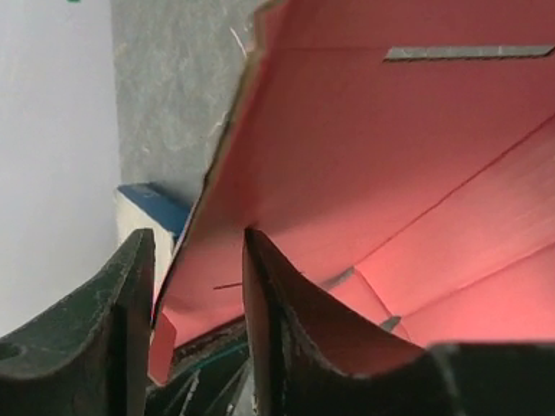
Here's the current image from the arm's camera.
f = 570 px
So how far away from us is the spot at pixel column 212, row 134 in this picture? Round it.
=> Approx. 37 centimetres.
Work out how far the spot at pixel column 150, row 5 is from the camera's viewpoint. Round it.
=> Approx. 45 centimetres.
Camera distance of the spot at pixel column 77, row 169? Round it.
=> Approx. 69 centimetres.
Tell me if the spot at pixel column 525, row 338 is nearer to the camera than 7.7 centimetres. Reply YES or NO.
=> NO.
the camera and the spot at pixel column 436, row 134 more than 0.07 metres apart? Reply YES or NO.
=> YES.
